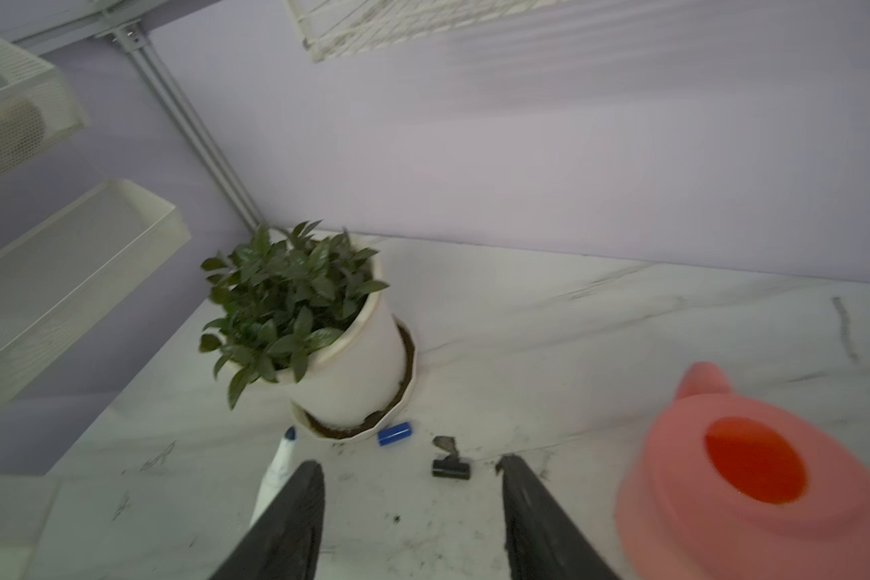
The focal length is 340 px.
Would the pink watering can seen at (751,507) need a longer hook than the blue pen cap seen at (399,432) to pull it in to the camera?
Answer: No.
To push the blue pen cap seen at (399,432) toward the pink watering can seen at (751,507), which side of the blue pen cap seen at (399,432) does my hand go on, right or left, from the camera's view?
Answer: Left.
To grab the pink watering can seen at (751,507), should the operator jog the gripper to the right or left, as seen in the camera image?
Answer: Right.
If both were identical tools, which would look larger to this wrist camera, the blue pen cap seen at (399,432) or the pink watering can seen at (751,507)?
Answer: The pink watering can.
